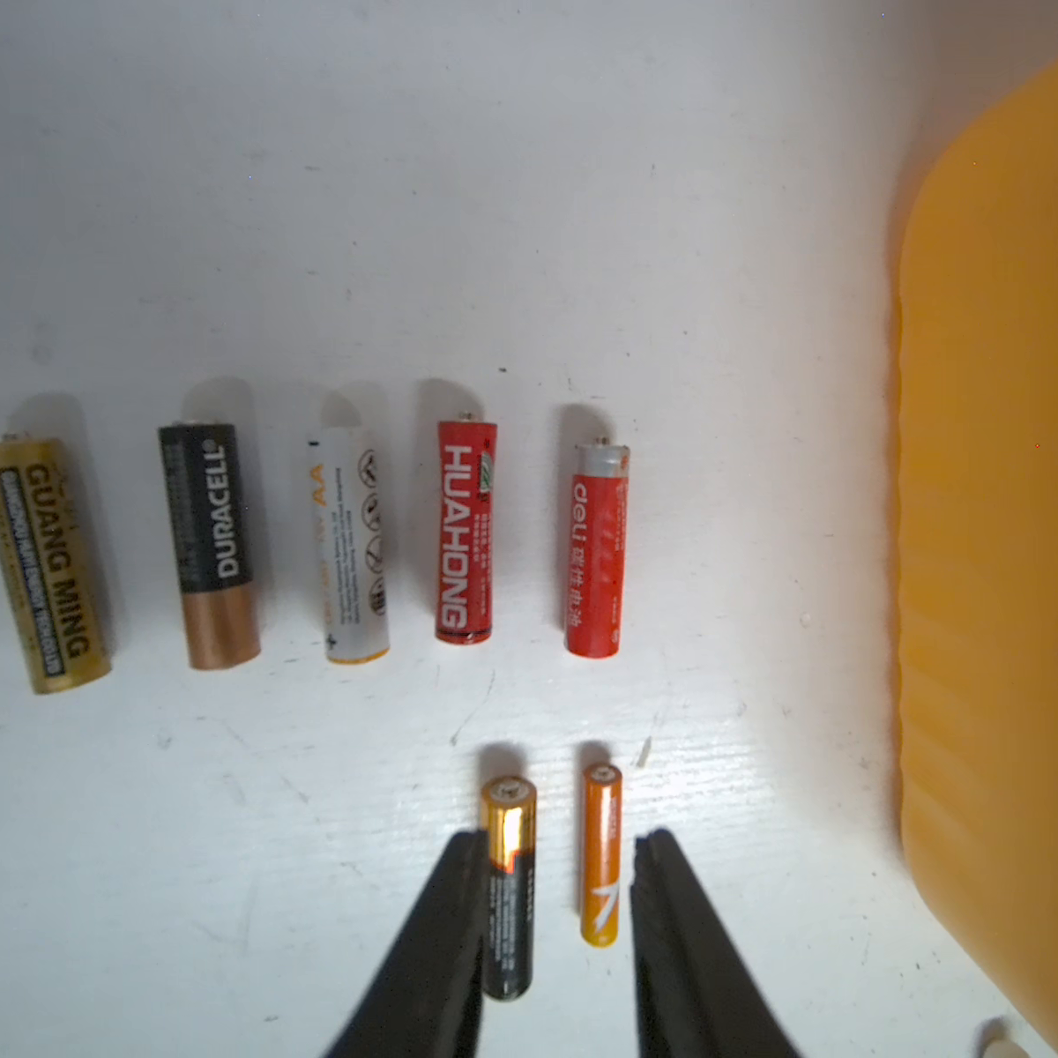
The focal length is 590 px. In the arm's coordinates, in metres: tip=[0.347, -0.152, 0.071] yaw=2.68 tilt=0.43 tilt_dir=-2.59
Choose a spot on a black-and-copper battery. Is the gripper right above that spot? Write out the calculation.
Black-and-copper battery: at (506, 799)
Going straight down, the gripper lands at: (514, 707)
Offset right in the image ≈ -0.004 m
Offset up in the image ≈ -0.017 m
Image right, in the arm's axes = (cos(yaw), sin(yaw)) = (cos(2.68), sin(2.68)) = (-0.895, 0.445)
Image up, in the arm's axes = (-sin(yaw), cos(yaw)) = (-0.445, -0.895)
Move = offset right × image right + offset up × image up = -0.004 × (-0.895, 0.445) + (-0.017) × (-0.445, -0.895) = (0.011, 0.013) m
New position = tip + move = (0.347, -0.152) + (0.011, 0.013) = (0.358, -0.139) m
Length of the move = √(0.011² + 0.013²) = 0.017 m
Lined up (within 0.02 m)? 0.017 < 0.02, so yes
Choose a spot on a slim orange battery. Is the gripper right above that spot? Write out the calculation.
Slim orange battery: at (600, 857)
Going straight down, the gripper lands at: (514, 707)
Offset right in the image ≈ 0.020 m
Offset up in the image ≈ -0.036 m
Image right, in the arm's axes = (cos(yaw), sin(yaw)) = (cos(2.68), sin(2.68)) = (-0.895, 0.445)
Image up, in the arm's axes = (-sin(yaw), cos(yaw)) = (-0.445, -0.895)
Move = offset right × image right + offset up × image up = 0.020 × (-0.895, 0.445) + (-0.036) × (-0.445, -0.895) = (-0.002, 0.041) m
New position = tip + move = (0.347, -0.152) + (-0.002, 0.041) = (0.345, -0.111) m
Length of the move = √((-0.002)² + 0.041²) = 0.041 m
Lined up (within 0.02 m)? 0.041 ≥ 0.02, so no
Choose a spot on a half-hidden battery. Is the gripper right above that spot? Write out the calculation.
Half-hidden battery: at (41, 553)
Going straight down, the gripper lands at: (514, 707)
Offset right in the image ≈ -0.094 m
Offset up in the image ≈ 0.043 m
Image right, in the arm's axes = (cos(yaw), sin(yaw)) = (cos(2.68), sin(2.68)) = (-0.895, 0.445)
Image up, in the arm's axes = (-sin(yaw), cos(yaw)) = (-0.445, -0.895)
Move = offset right × image right + offset up × image up = -0.094 × (-0.895, 0.445) + 0.043 × (-0.445, -0.895) = (0.065, -0.080) m
New position = tip + move = (0.347, -0.152) + (0.065, -0.080) = (0.412, -0.232) m
Length of the move = √(0.065² + (-0.080)²) = 0.103 m
Lined up (within 0.02 m)? 0.103 ≥ 0.02, so no
